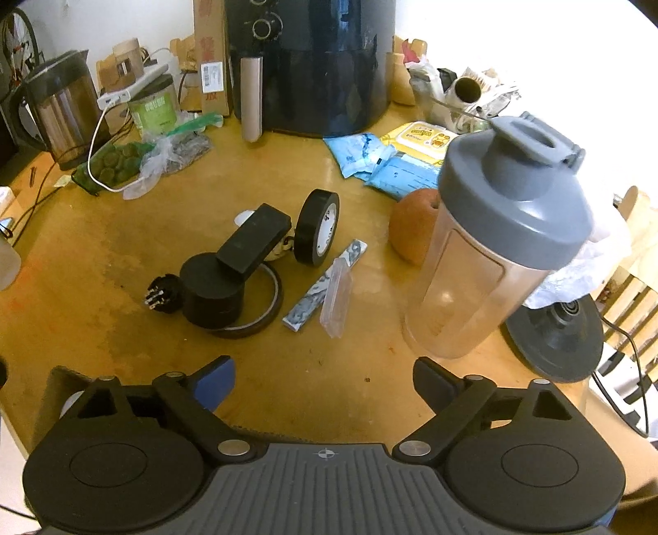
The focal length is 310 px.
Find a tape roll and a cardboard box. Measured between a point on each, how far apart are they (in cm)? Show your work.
Tape roll: pixel (320, 210), depth ≈ 25.6 cm
Cardboard box: pixel (211, 32), depth ≈ 36.2 cm
Offset across the image ≈ 41.2 cm
Depth offset = 36.2 − 25.6 = 10.6 cm
Distance = √(offset across the image² + depth offset²) = √(41.2² + 10.6²) = 42.5 cm
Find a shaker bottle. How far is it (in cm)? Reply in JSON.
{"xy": [515, 216], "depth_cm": 11.0}
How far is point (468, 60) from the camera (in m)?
0.462
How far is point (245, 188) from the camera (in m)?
0.384
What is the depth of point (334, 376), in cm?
24.7
